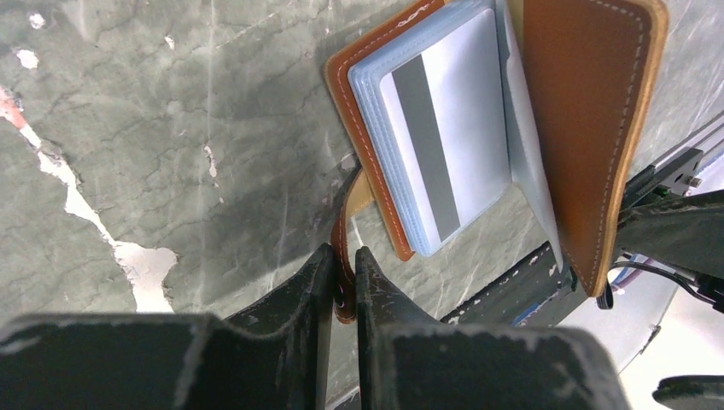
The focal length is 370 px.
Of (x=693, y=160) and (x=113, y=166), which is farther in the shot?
(x=693, y=160)

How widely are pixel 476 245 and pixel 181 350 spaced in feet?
0.693

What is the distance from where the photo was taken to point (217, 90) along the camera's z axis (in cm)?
10.9

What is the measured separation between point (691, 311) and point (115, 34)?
3.341 feet

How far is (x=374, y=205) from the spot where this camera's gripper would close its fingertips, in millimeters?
25

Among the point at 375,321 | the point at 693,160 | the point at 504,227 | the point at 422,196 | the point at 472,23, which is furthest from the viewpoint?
the point at 693,160

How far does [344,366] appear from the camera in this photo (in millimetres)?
202

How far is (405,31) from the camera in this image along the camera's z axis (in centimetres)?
12.6

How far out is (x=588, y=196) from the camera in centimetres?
11.9

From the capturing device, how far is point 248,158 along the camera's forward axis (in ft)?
0.403

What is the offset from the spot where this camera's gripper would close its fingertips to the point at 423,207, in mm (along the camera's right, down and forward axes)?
(32, -17, 3)

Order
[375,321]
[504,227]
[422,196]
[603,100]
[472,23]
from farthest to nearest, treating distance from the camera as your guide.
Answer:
1. [504,227]
2. [422,196]
3. [472,23]
4. [603,100]
5. [375,321]

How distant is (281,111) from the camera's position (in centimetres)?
12.2

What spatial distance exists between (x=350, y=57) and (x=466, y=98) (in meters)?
0.047

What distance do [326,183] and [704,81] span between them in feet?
1.223

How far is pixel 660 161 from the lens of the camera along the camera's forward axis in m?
0.341

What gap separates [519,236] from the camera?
250 millimetres

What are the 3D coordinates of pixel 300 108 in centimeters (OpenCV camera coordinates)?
(-2.1, -3.4, 12.6)

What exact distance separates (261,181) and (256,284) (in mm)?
43

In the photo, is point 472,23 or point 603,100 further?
point 472,23

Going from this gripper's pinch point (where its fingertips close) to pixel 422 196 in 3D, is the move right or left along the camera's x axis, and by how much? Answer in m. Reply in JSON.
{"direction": "right", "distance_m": 0.031}

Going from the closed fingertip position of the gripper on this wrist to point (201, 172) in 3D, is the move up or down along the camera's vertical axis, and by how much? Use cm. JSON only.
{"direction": "up", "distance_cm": 2.8}

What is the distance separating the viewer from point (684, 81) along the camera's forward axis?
296mm

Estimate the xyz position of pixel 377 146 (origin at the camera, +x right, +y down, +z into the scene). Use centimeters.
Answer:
(0.6, -2.2, 13.6)

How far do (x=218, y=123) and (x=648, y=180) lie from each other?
379 mm

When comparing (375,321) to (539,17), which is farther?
(539,17)

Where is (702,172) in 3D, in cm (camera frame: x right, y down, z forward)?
(40.0, -4.0, 42.8)
